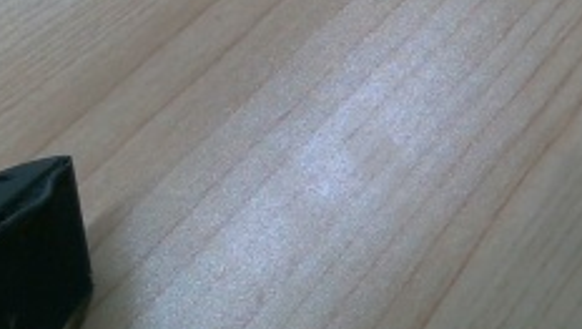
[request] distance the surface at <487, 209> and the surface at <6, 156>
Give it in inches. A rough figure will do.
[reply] 4 inches
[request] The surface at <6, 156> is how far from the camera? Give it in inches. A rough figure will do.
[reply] 4 inches
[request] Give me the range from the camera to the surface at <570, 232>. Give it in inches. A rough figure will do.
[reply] 4 inches
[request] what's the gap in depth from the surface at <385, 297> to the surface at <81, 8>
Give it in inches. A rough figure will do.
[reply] 1 inch
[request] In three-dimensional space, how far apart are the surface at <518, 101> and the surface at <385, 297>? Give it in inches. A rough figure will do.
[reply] 2 inches
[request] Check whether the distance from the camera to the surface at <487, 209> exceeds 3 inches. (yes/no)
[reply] yes
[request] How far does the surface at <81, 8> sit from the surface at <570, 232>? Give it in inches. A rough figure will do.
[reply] 4 inches
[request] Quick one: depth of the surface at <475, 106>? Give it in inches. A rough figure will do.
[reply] 4 inches
